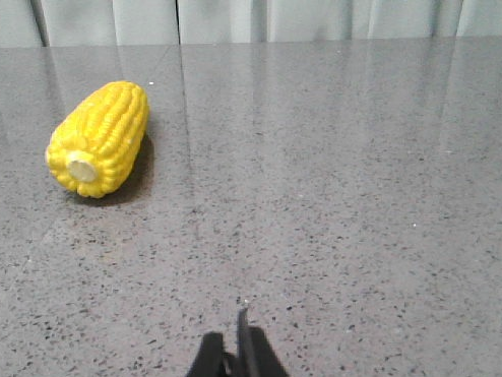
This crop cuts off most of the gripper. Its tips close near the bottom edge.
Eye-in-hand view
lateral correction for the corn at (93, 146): left
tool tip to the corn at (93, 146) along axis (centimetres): 20.0
